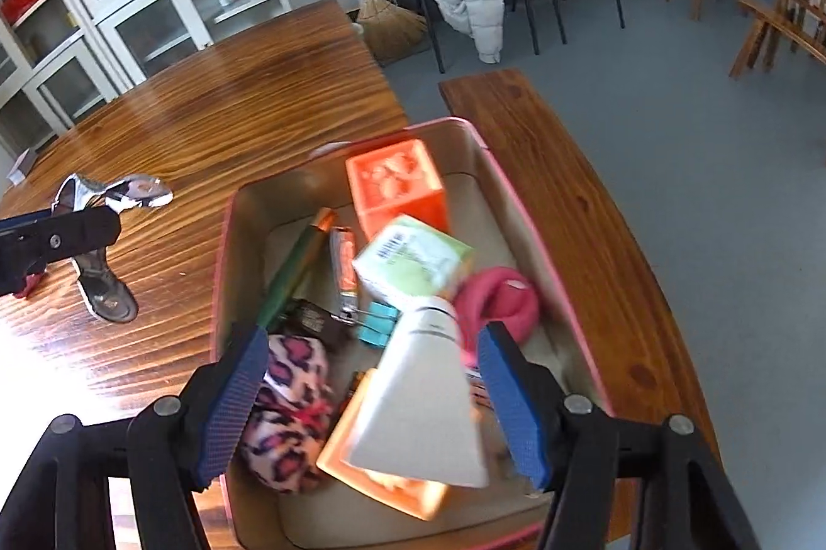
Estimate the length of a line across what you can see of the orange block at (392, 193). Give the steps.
Real size ≈ 5.5 cm
Edges: (353, 202), (442, 184)
Apparent size = √((442 - 353)² + (202 - 184)²) = 91 px
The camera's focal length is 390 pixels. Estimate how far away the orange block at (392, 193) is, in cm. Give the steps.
Distance from the camera = focal length × real size / apparent size = 390 × 5.5 / 91 = 23.6 cm
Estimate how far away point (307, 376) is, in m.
0.190
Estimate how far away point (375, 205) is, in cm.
23.5
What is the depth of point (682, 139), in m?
1.137
